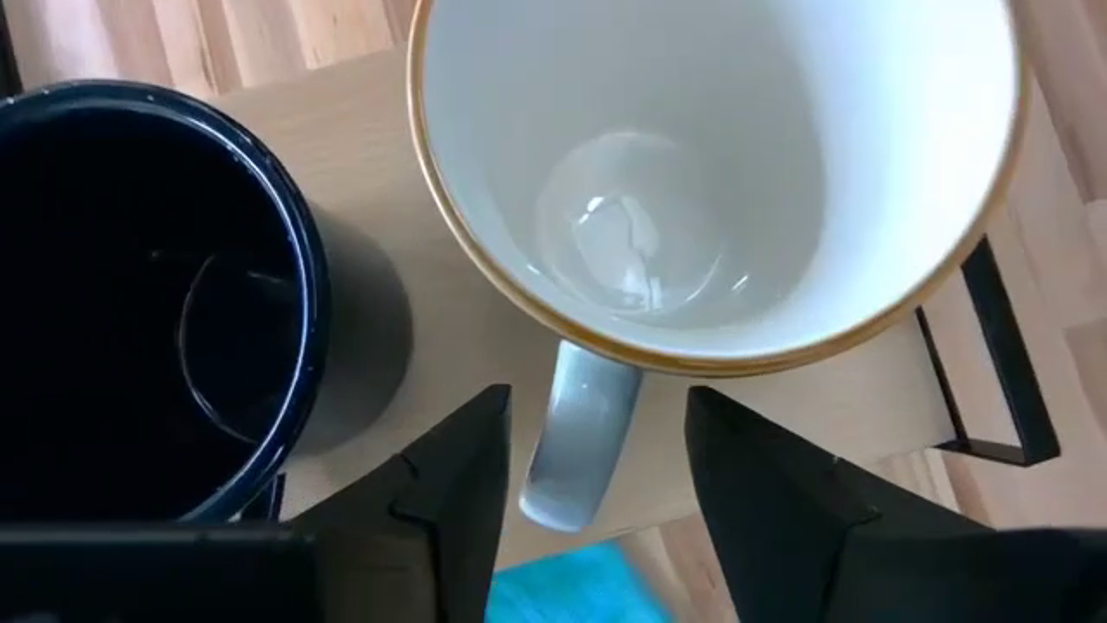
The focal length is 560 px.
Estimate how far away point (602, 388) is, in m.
0.100
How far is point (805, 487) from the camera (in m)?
0.065
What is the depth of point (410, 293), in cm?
20.3
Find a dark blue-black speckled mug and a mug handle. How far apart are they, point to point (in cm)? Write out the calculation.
Dark blue-black speckled mug: pixel (130, 295), depth ≈ 17.7 cm
Mug handle: pixel (575, 435), depth ≈ 10.2 cm
Offset across the image ≈ 14.2 cm
Depth offset = 17.7 - 10.2 = 7.5 cm
Total distance = √(offset across the image² + depth offset²) = √(14.2² + 7.5²) = 16.1 cm
